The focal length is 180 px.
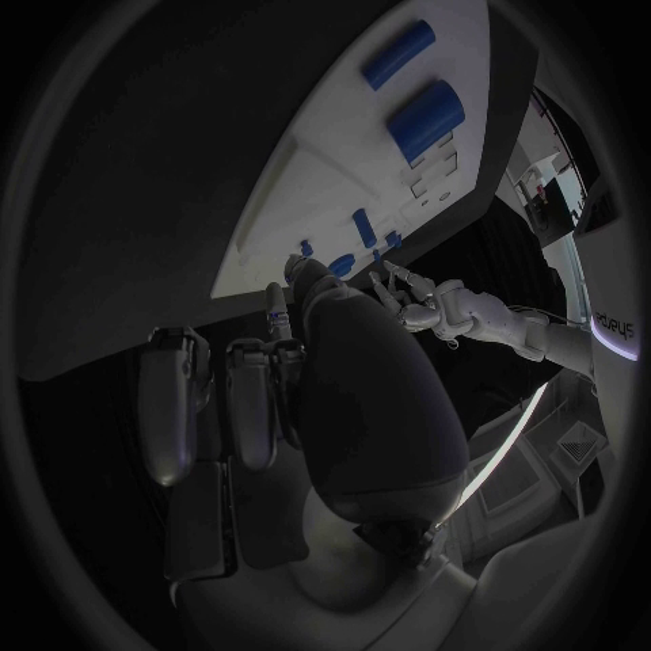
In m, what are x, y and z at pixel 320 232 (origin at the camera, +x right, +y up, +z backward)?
(0.000, 0.086, -0.204)

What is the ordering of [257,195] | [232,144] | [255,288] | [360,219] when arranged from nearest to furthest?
1. [232,144]
2. [257,195]
3. [360,219]
4. [255,288]

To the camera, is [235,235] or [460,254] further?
[460,254]

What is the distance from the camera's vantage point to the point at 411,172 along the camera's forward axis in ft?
0.528

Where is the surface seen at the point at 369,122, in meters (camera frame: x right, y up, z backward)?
(0.038, 0.127, -0.107)

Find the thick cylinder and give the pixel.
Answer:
(423, 118)

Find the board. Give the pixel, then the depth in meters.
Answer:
(339,151), 0.125 meters

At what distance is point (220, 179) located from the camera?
10.9cm

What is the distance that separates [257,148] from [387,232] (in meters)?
0.275

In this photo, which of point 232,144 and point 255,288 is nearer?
point 232,144

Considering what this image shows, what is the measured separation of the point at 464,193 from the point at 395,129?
0.321 metres

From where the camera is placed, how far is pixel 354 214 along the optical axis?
0.197 meters

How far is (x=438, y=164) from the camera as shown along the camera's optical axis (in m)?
0.152

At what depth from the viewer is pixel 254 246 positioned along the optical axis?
16.5cm

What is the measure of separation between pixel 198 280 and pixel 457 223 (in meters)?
0.709

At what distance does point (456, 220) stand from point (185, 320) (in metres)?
0.713

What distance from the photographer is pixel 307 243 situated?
20.2 centimetres

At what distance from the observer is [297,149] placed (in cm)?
9.8

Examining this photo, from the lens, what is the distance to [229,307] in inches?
12.12
